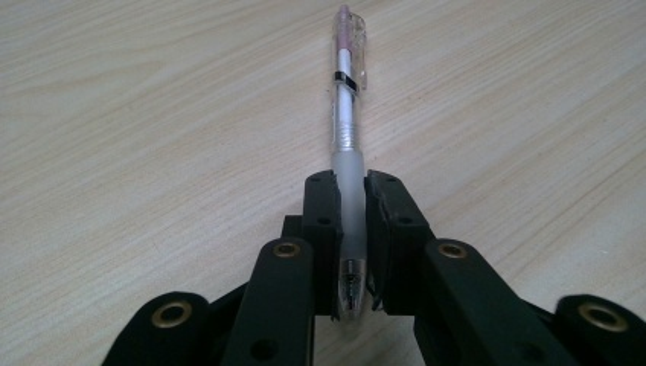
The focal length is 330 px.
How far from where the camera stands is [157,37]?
0.174m

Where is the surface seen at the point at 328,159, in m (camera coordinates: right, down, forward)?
(0.002, -0.008, 0.115)

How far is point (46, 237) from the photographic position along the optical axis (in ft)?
0.377

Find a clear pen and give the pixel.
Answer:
[346, 121]

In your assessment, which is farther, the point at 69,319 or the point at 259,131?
the point at 259,131

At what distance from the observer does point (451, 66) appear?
0.154m

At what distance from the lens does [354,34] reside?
160mm

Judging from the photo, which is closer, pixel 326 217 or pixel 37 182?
pixel 326 217

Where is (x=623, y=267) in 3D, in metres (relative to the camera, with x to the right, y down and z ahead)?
(0.095, 0.027, 0.103)

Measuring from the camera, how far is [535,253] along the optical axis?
0.106 metres

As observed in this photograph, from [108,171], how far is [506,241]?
14.8cm

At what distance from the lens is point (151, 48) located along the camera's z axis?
0.169 metres

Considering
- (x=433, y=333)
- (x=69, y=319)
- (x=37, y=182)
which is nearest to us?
(x=433, y=333)

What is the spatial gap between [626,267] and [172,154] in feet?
0.534

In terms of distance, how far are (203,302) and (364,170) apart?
0.064m

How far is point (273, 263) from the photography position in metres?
0.068

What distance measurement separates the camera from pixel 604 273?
10.2 cm

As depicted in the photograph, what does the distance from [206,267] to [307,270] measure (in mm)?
55
